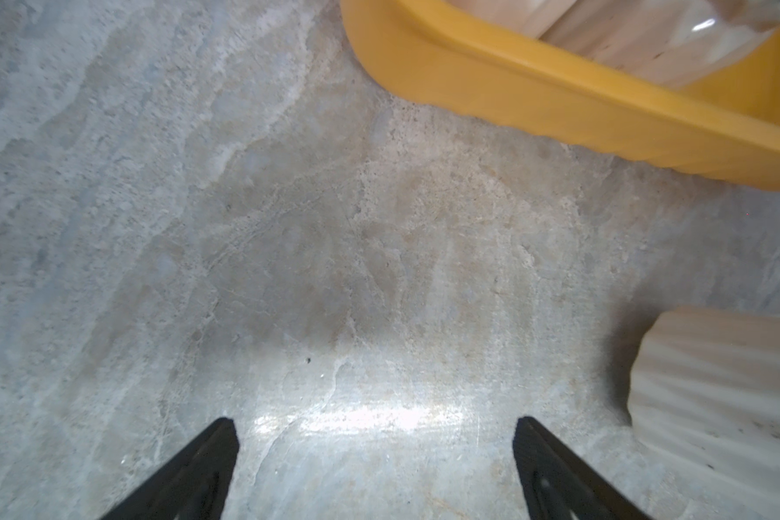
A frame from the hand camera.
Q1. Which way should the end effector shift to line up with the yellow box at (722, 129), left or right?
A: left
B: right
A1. B

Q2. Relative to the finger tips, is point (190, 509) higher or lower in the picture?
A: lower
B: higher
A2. A

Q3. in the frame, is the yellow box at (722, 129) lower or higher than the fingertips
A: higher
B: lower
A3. A

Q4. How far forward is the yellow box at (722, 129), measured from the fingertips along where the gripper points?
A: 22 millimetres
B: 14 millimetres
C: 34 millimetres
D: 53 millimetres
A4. D

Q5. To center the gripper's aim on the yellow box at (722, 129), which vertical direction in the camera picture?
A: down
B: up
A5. B

